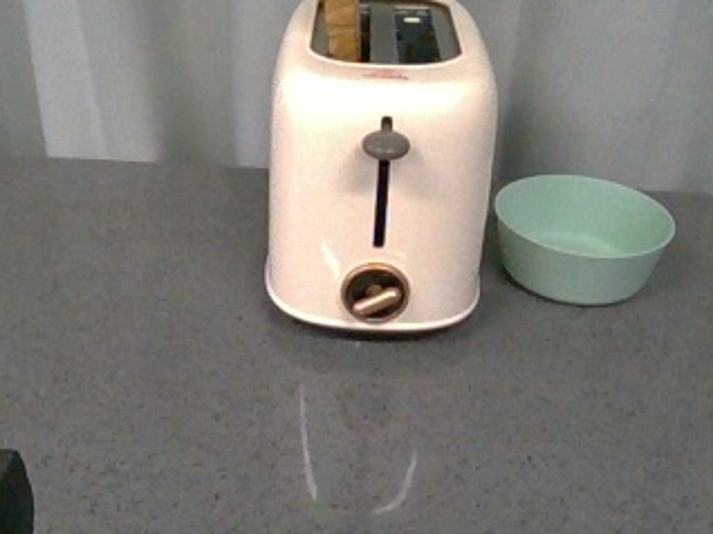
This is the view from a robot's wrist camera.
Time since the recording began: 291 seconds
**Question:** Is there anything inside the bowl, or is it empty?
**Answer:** It looks empty

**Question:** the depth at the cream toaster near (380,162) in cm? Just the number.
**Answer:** 48

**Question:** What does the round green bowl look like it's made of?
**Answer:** Probably plastic

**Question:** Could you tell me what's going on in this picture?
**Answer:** A pale toaster with something brown in one slot stands on a speckled grey surface next to a mint-green bowl, with a light curtain-like backdrop behind them.

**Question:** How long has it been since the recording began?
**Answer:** 291 seconds

